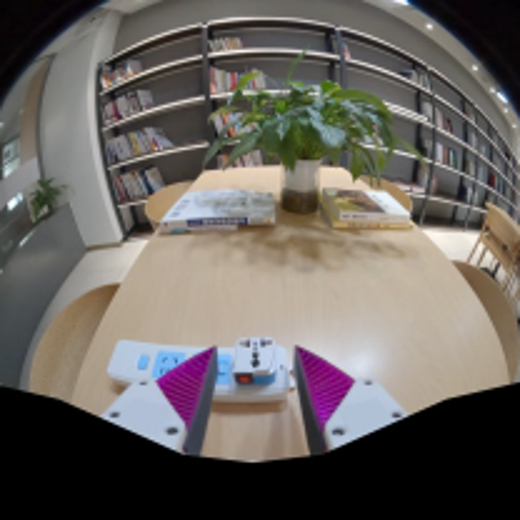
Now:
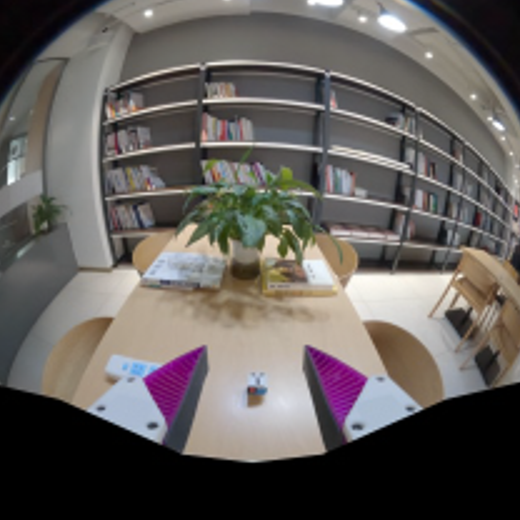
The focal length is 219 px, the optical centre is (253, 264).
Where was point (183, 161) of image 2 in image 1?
[191, 118]
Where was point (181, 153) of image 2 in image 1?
[188, 110]
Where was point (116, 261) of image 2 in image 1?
[126, 233]
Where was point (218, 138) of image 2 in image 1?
[229, 89]
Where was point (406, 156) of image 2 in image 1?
[422, 110]
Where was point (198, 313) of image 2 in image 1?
[254, 257]
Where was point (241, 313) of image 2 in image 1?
[316, 252]
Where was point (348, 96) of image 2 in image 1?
[359, 50]
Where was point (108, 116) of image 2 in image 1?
[104, 86]
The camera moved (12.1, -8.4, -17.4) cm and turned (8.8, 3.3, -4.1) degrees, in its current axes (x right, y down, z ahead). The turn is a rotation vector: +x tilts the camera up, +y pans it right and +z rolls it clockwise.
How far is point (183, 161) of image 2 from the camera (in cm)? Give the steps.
Same point in image 1: (191, 118)
Lens distortion: too large to triangulate
Depth ≈ 193.2 cm
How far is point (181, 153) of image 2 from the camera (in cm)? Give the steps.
Same point in image 1: (188, 110)
Lens distortion: too large to triangulate
Depth ≈ 188.9 cm
